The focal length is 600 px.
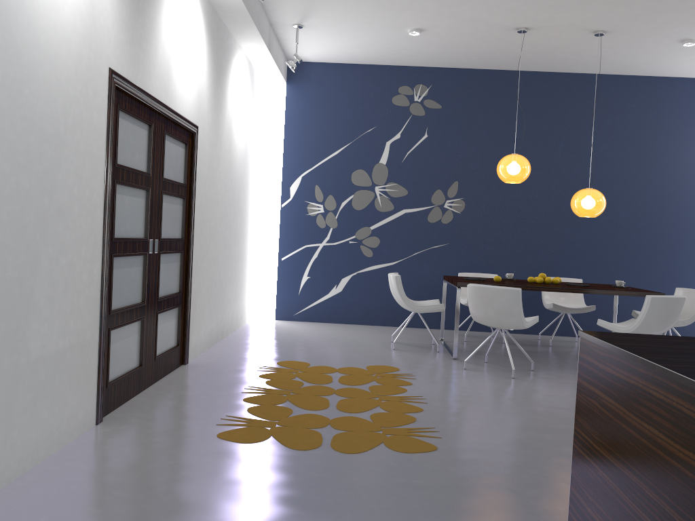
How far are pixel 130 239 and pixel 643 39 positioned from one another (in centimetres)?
583

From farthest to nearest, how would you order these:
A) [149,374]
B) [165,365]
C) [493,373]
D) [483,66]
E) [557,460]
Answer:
[483,66] > [493,373] > [165,365] > [149,374] > [557,460]

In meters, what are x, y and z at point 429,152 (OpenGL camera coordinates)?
(1.10, 1.45, -8.05)

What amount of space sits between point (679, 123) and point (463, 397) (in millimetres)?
5592

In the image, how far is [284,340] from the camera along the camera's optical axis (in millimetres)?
6668

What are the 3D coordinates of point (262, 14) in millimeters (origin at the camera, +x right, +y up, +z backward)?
(-879, 2540, -6214)

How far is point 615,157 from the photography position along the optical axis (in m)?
7.96

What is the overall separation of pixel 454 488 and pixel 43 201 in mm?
2358

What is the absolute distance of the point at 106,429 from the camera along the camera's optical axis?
135 inches

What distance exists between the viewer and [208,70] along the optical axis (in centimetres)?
543

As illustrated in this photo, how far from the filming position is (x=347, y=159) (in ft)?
26.5

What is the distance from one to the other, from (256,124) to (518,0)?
3511 millimetres

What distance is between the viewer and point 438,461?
126 inches

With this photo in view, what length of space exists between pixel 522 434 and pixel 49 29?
341 centimetres

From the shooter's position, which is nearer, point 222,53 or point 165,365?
point 165,365

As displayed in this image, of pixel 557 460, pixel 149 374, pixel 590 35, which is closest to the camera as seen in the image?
pixel 557 460

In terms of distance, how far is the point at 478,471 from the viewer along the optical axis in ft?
10.1

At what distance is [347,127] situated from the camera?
8.08 m

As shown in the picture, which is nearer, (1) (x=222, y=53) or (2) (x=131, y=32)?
(2) (x=131, y=32)

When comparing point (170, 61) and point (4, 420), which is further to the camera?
point (170, 61)

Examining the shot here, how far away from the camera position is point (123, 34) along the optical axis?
359 cm

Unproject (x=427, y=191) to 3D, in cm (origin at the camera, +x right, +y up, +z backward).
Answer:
(108, 92, -806)

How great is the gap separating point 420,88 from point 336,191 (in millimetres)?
1769
